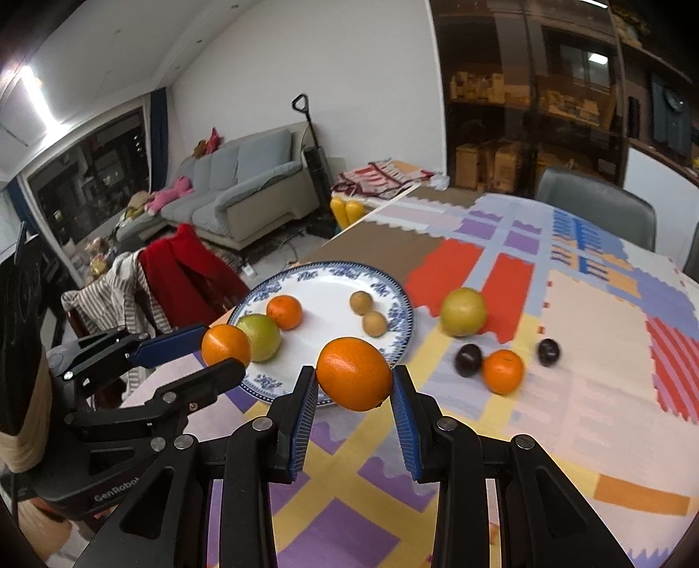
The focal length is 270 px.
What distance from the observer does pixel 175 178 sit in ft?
10.88

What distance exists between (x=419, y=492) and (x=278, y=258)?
1.88 m

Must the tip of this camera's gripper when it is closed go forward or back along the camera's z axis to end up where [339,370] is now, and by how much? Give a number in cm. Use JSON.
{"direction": "back", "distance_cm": 2.4}

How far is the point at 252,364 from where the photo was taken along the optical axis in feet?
0.84

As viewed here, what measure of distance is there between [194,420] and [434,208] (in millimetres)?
543

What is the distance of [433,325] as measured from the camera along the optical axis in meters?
0.28

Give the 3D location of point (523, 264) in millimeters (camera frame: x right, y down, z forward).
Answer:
(251, -55, 341)

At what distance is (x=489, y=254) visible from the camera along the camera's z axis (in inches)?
14.54

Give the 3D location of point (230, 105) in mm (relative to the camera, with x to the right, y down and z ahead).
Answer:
(-1323, -2102, 2092)

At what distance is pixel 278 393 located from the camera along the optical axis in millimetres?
226

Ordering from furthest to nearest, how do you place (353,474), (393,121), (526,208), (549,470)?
(393,121)
(526,208)
(353,474)
(549,470)

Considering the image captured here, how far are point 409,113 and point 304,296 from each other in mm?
1526

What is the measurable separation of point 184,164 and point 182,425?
4.35m

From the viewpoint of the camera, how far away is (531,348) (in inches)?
9.25

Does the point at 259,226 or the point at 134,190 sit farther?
the point at 134,190

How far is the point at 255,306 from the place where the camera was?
0.33 m

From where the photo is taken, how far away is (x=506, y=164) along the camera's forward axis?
1.00m

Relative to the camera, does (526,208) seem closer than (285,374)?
No

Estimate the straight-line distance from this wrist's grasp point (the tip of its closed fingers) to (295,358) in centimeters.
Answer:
15.1

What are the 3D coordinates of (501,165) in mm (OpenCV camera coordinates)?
(699, -643, 1023)

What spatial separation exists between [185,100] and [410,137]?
353.4cm

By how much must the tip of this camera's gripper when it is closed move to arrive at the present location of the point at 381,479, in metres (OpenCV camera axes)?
(0.019, 0.098, 0.041)

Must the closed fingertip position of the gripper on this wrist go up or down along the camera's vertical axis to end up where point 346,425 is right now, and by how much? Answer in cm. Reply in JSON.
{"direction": "down", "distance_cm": 6.8}

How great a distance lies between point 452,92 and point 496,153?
1.162 ft

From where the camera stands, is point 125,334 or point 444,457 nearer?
point 444,457

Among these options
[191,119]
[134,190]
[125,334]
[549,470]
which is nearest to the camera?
[549,470]

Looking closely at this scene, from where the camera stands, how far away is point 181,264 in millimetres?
453
